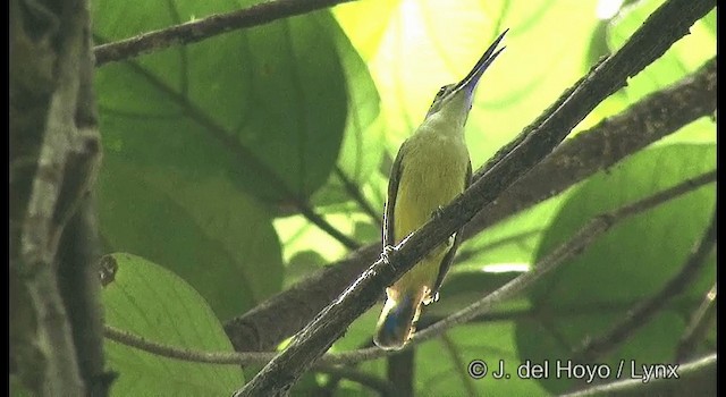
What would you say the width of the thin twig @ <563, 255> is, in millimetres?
6 millimetres
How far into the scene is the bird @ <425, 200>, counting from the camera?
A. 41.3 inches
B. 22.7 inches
B
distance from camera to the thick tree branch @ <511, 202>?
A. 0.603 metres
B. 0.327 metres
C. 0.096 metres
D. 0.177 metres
A
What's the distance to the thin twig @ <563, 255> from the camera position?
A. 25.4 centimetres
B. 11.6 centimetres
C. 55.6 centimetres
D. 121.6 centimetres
C
